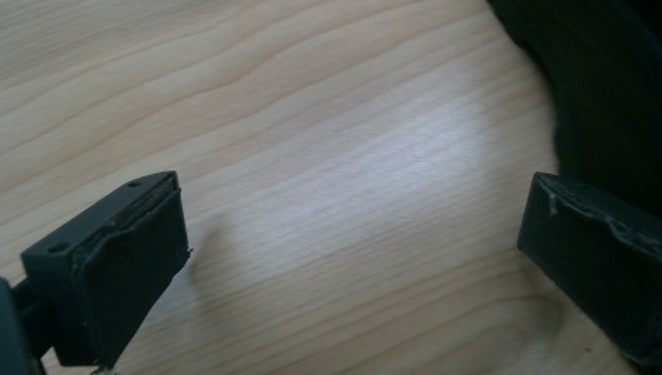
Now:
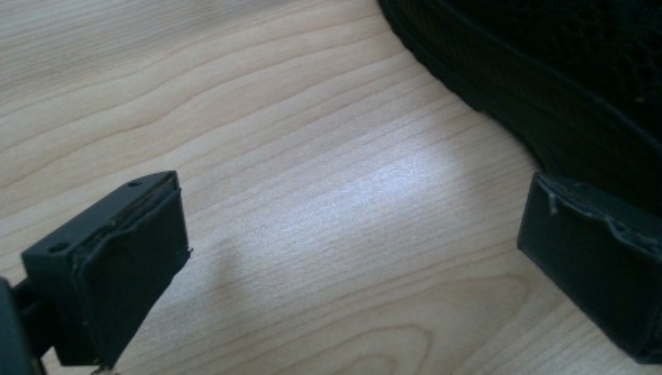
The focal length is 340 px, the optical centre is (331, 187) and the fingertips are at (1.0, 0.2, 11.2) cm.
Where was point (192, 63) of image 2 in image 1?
[271, 18]
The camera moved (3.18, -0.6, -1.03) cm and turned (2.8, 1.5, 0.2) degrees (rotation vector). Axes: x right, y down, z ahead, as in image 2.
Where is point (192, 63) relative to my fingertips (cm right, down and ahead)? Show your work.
Same point in image 1: (271, 18)
Lens distortion: small
With the camera's turn undone = (271, 18) rotated by (-2.8, -1.5, -0.2) degrees = (263, 38)
Disparity in x = 263 - 192 = 71 px
Pixels from centre = 263 - 331 = -68 px
Depth = (focal length × move right - pixels from centre × move ahead) / disparity = (340 × 3.18 - (-68) × (-1.03)) / 71 = (1081.2 - 70.04) / 71 = 1011.16 / 71 = 14.2 cm
Right of the camera = (x - centre x) × depth / focal length = (192 - 331) × 14.2 / 340 = -5.8 cm
Down from the camera = (y - centre y) × depth / focal length = (63 - 187) × 14.2 / 340 = -5.2 cm
From the fingertips = (right, down, depth) - fingertips = (-5.8, -5.2, 14.2) - (1.0, 0.2, 11.2) = (-6.8, -5.4, 3.0) cm
Between the fingers? no
